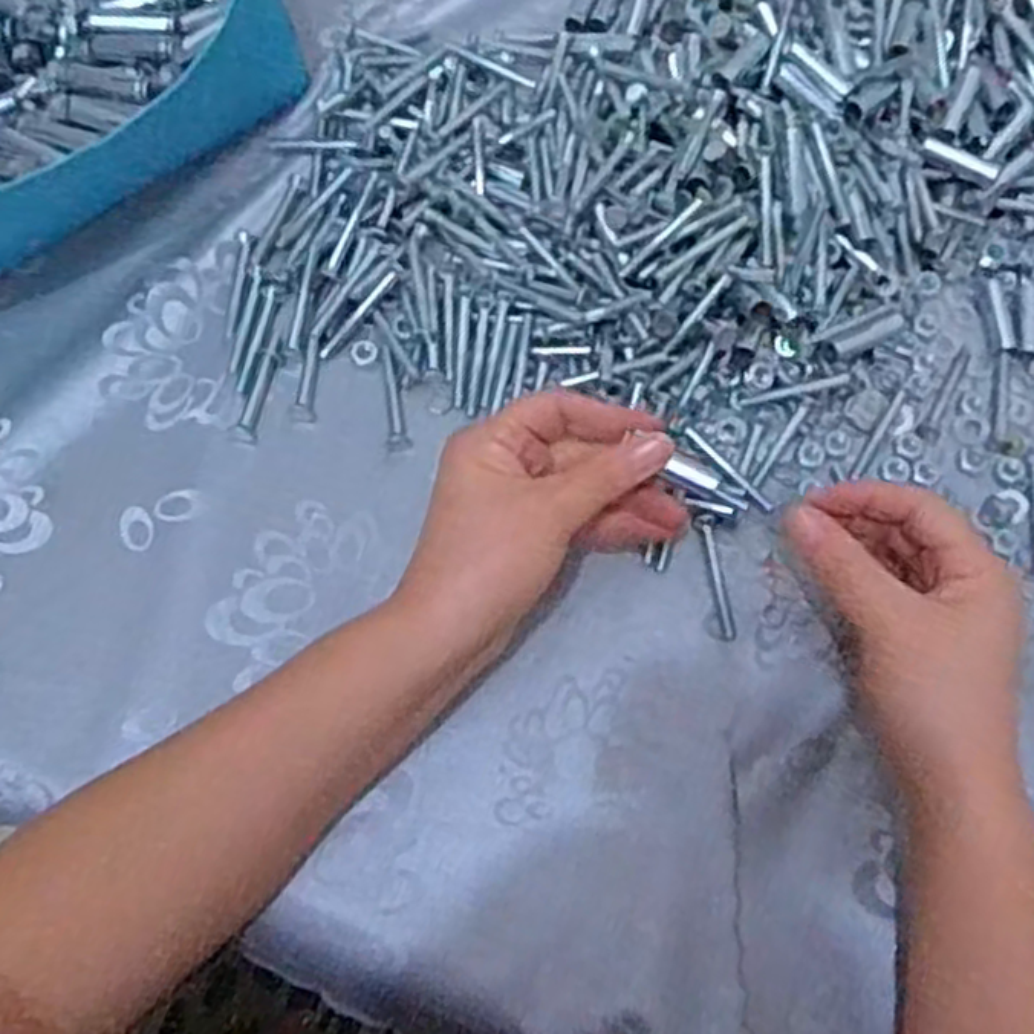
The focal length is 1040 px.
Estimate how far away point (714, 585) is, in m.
0.457
